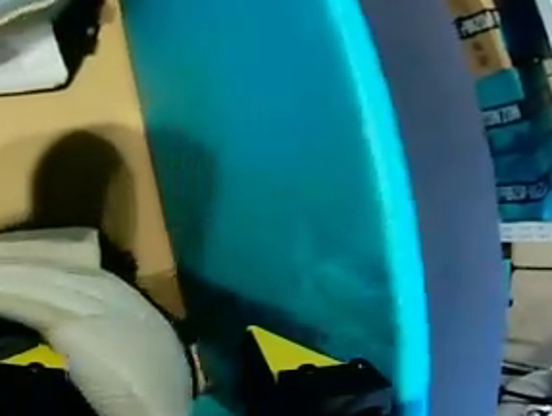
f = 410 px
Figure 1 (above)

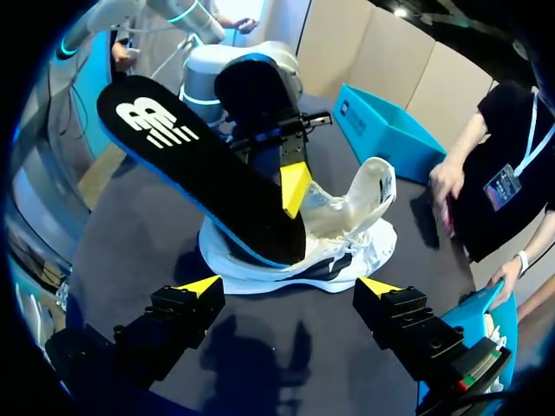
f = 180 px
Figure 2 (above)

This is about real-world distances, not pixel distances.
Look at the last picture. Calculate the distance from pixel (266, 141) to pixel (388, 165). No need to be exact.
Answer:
About 13 centimetres.
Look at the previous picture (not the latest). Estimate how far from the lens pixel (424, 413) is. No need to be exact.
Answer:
About 8 centimetres.
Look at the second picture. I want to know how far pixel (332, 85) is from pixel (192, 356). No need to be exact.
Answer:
About 217 centimetres.
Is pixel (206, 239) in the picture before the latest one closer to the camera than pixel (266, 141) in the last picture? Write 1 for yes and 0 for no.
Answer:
1
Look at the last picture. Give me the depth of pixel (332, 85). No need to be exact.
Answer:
About 157 centimetres.
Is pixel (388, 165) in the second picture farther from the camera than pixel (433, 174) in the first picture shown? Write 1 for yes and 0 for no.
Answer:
0
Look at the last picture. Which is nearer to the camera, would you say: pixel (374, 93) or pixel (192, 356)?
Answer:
Pixel (192, 356).
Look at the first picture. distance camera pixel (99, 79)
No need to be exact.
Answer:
About 17 centimetres.
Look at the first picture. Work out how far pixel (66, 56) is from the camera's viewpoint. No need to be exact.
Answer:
About 16 centimetres.
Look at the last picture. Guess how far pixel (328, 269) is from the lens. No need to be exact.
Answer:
About 20 centimetres.
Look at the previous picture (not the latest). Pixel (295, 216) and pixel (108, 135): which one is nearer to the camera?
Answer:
Pixel (295, 216).
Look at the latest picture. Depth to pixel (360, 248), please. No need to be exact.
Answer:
About 20 centimetres.
